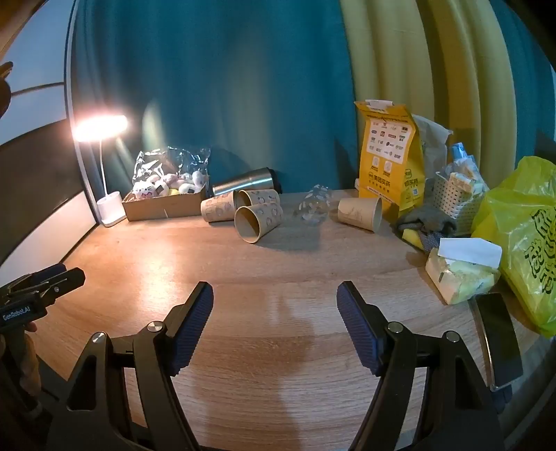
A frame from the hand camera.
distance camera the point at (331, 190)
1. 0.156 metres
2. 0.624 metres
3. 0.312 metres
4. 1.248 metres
2.
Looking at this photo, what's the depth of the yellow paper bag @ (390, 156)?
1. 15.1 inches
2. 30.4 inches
1.
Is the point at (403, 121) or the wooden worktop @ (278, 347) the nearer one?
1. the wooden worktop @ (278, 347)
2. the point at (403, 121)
1.
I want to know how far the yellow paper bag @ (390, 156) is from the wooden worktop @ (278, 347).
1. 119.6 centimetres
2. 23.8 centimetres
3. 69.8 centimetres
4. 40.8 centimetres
4.
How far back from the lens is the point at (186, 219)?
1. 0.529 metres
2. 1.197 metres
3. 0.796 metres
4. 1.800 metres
1.
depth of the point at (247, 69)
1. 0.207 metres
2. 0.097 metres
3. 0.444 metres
3.
